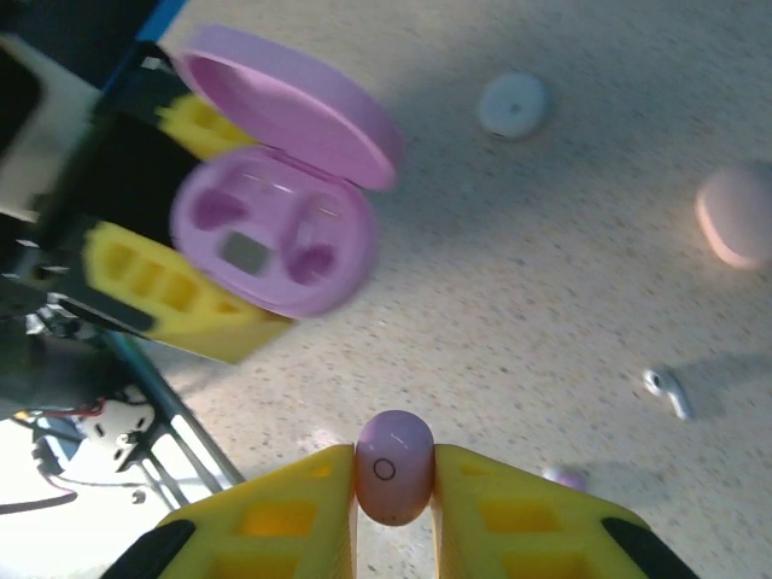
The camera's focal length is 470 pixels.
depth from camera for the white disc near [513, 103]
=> Somewhere near 33.4 centimeters.
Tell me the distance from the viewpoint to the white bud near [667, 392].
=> Roughly 26.7 centimeters from the viewpoint.
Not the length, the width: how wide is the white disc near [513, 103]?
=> 5.0 centimeters wide.
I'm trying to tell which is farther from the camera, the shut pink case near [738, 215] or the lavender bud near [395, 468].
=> The shut pink case, I'd say.
